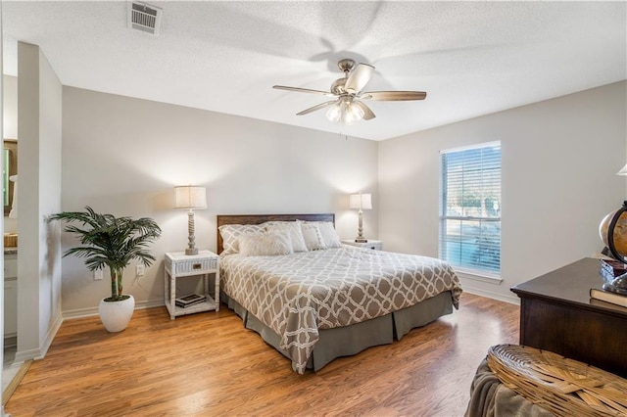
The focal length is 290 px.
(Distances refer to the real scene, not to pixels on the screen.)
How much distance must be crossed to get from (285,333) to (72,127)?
3.10 m

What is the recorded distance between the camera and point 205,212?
3.87m

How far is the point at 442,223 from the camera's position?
4629 millimetres

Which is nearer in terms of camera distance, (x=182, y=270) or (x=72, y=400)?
(x=72, y=400)

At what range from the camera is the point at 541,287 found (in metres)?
1.32

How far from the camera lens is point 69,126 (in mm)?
3113

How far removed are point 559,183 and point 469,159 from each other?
1.17m

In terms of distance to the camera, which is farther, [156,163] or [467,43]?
[156,163]

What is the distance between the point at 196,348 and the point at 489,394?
2279mm

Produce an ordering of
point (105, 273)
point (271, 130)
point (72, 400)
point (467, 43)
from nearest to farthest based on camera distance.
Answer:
point (72, 400)
point (467, 43)
point (105, 273)
point (271, 130)

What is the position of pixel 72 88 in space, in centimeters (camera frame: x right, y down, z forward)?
(-256, -127, 313)

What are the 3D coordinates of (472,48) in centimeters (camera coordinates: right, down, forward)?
(126, -127, 234)

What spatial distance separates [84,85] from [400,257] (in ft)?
12.7

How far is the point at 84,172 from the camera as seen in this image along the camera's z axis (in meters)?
3.19

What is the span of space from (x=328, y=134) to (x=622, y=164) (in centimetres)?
358

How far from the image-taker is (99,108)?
3.27 meters

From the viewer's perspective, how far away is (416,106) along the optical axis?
364 cm

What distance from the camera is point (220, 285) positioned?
362 centimetres

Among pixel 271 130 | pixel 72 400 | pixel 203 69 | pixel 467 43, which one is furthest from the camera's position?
pixel 271 130

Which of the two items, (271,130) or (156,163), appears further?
(271,130)

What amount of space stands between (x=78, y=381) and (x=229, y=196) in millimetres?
2469

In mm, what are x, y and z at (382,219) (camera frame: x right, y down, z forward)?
(1304, 213, 5566)

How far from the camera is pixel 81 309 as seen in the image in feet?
10.4
